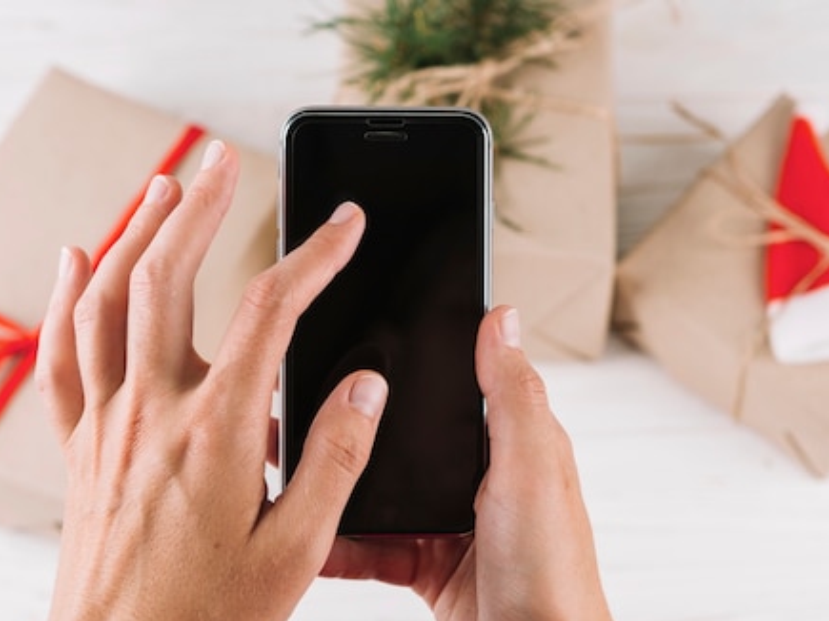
* **the smartphone span across:** 5.9 cm
* **the smartphone maximum length:** 14.0 cm
* **viewer distance to the smartphone:** 51.6 cm
